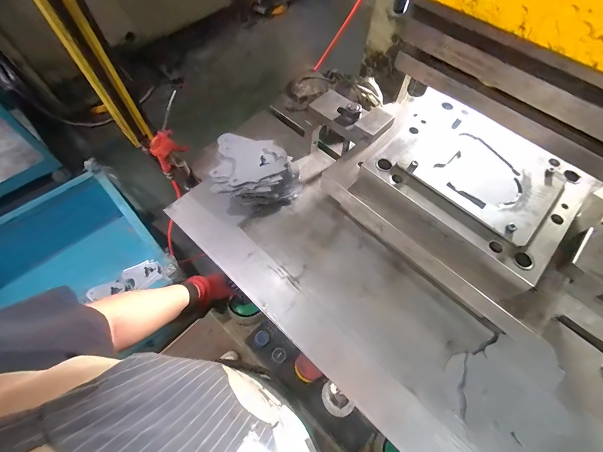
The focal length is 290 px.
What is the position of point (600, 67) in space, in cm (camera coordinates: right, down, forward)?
(17.2, -9.1, 16.6)

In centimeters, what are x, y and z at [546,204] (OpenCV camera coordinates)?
(41.0, -3.5, 48.5)

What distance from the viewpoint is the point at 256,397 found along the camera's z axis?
315mm

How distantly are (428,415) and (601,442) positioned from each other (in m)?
0.28

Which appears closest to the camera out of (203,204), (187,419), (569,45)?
(569,45)

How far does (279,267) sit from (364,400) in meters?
0.30

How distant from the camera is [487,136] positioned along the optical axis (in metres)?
0.55

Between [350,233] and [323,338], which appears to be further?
[350,233]

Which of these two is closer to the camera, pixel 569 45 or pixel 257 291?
pixel 569 45

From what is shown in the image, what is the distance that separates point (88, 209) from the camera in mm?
1430

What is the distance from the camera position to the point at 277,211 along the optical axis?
0.69 m

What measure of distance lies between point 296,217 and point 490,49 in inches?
18.99

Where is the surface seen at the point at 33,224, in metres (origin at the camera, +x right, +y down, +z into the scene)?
(-1.245, -0.008, 1.345)

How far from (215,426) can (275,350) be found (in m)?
0.37

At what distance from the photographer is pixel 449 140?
0.55m

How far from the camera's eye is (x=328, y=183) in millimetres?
575

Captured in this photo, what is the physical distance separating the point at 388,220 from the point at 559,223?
0.27 meters

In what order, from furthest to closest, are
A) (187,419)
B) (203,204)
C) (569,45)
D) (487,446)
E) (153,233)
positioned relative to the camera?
(153,233)
(203,204)
(487,446)
(187,419)
(569,45)

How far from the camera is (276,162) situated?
0.63 metres

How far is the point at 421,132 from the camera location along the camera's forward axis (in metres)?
0.56

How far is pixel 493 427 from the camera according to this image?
1.648 ft

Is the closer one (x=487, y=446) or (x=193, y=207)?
(x=487, y=446)

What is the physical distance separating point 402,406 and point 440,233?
0.31 meters
